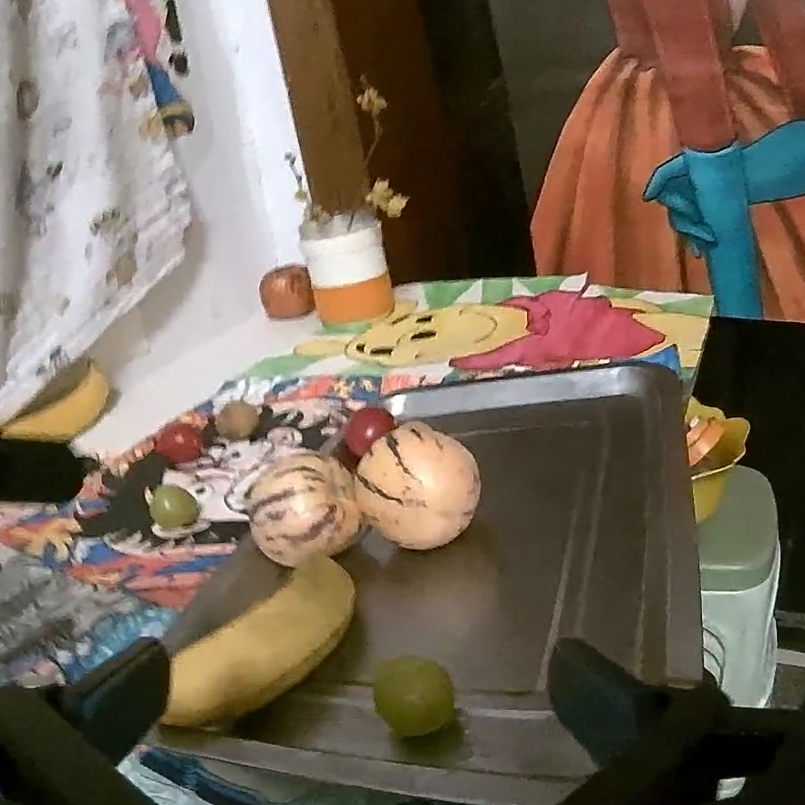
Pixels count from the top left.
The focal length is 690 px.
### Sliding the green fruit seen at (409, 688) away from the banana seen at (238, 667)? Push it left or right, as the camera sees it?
Right.

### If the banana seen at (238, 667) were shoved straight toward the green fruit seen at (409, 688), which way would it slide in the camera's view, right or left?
Right.

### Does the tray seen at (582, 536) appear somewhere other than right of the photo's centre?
No.

